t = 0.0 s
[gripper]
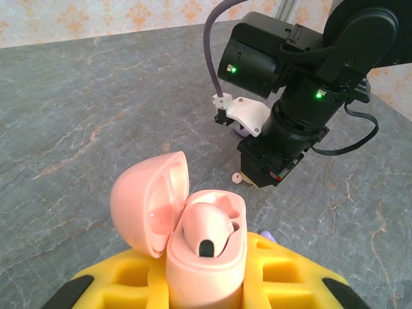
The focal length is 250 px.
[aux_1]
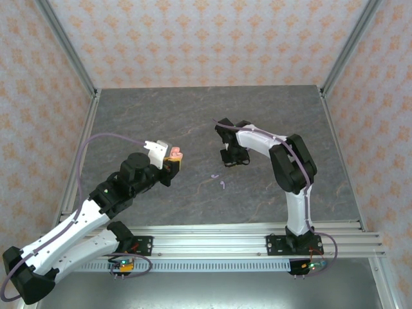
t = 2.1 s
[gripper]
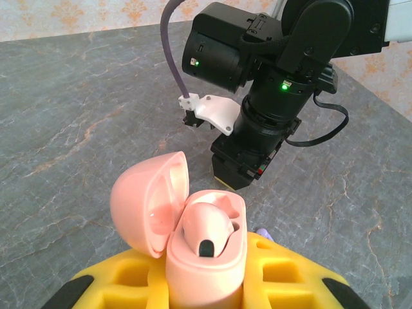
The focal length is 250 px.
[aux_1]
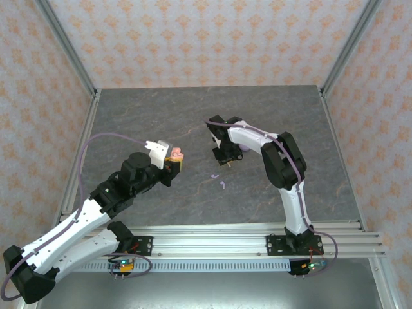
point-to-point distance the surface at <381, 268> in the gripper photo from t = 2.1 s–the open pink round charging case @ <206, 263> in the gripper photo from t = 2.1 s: 404 millimetres.
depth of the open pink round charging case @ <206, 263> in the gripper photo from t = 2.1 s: 56 millimetres.
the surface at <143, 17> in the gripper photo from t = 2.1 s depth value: 599 millimetres.
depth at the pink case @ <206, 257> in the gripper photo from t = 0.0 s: 59 millimetres.
